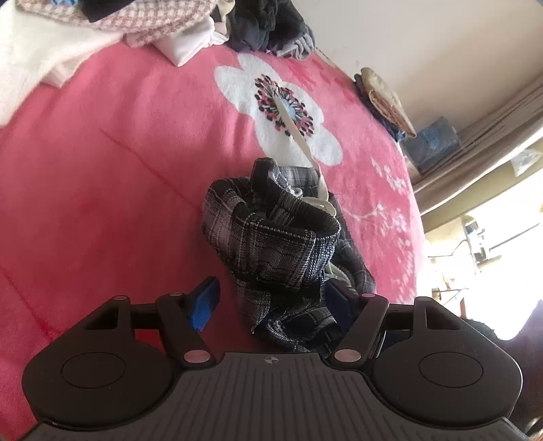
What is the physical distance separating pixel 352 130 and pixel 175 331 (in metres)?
0.54

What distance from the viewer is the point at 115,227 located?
0.15 meters

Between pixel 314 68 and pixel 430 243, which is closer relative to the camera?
pixel 314 68

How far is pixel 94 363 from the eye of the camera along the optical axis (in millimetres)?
49

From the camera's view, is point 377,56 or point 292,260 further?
point 377,56

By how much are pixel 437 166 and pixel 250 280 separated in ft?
5.95

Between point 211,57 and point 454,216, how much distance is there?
1.96 meters

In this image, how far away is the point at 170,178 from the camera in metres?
0.19

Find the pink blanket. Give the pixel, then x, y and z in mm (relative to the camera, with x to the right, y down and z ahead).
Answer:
(102, 170), at (-124, -40, 154)

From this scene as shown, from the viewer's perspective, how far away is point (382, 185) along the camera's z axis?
47.2 centimetres

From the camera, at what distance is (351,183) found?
39.3cm

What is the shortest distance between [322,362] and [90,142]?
206mm

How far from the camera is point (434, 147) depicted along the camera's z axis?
1390 millimetres

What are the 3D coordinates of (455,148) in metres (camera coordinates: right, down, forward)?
(1.231, -0.512, 1.338)

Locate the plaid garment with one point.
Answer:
(272, 244)

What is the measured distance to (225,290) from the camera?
183 mm

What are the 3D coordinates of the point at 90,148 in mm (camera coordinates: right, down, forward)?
(-138, -58, 152)

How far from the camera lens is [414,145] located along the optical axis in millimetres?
1507

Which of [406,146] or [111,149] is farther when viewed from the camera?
[406,146]
